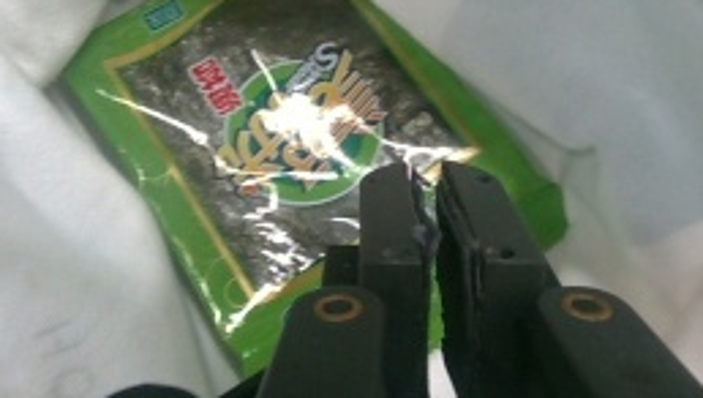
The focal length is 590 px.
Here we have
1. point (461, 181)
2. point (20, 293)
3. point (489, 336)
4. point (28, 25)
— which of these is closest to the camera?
point (489, 336)

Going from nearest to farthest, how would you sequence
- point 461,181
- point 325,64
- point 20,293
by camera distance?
point 461,181 → point 20,293 → point 325,64

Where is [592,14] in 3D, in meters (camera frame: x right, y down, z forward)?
(0.065, -0.049, 0.154)

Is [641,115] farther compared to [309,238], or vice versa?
[309,238]

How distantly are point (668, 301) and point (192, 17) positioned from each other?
16.9 centimetres

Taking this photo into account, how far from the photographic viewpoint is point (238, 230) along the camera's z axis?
0.591 feet

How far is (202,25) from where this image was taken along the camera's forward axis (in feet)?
0.651

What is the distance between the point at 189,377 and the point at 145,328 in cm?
1.9

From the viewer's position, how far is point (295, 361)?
0.064 metres

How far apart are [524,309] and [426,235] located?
17 millimetres

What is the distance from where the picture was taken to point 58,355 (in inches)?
5.61

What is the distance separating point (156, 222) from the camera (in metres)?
0.175

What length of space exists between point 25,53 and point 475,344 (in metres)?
0.157

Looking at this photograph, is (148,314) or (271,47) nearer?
(148,314)

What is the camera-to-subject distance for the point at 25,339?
5.48 inches

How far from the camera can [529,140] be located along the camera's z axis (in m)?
0.186

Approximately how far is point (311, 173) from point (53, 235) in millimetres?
74

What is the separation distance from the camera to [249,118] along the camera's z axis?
0.631 feet

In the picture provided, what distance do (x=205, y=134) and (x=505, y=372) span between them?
136 millimetres

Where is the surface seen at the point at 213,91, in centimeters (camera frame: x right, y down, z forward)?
(-4.5, -3.5, 19.4)

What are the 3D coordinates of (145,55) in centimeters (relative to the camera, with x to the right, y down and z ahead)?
(-6.7, -4.7, 19.4)

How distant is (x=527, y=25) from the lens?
168mm

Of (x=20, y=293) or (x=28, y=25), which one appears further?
(x=28, y=25)
